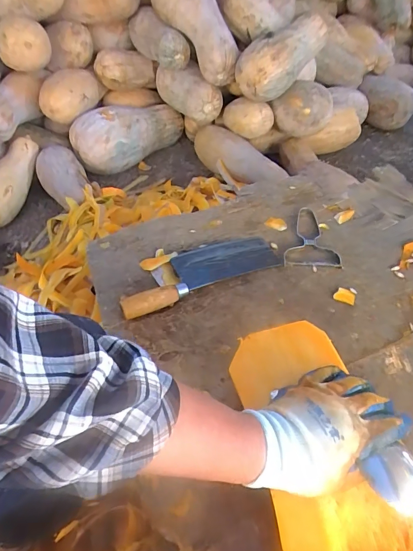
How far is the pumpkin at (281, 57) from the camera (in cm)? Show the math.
Edges: (241, 93), (319, 15)
Real size parallel to the image plane ≈ 34.3 cm
Size in pixels = √((319 - 241)² + (93 - 15)²) = 110 px
Focal length ≈ 370 px
Distance from the camera = focal length × real size / size in pixels = 370 × 34.3 / 110 = 115.4 cm
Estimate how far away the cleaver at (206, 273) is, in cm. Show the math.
Edges: (120, 304), (272, 247)
Real size parallel to the image plane ≈ 26.2 cm
Size in pixels = √((272 - 120)² + (304 - 247)²) = 162 px
Distance from the camera = focal length × real size / size in pixels = 370 × 26.2 / 162 = 59.8 cm
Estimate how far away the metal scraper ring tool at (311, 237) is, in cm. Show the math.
Edges: (308, 208), (309, 266)
Real size parallel to the image plane ≈ 10.3 cm
Size in pixels = √((309 - 308)² + (266 - 208)²) = 58 px
Distance from the camera = focal length × real size / size in pixels = 370 × 10.3 / 58 = 65.7 cm
